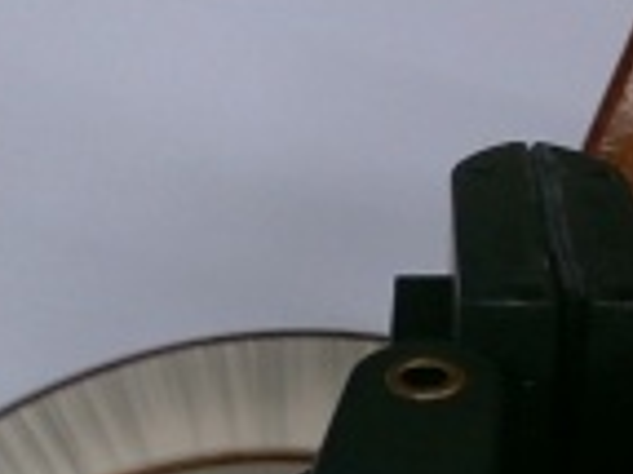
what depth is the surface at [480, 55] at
The depth is 24.1 centimetres.
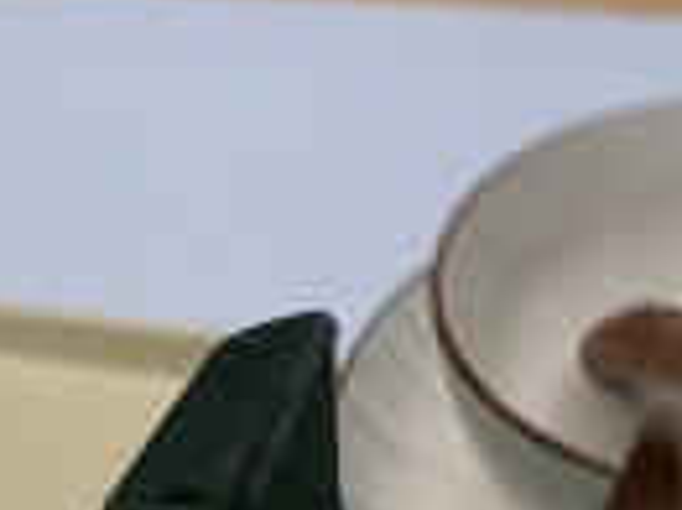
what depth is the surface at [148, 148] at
The depth is 41.6 centimetres.
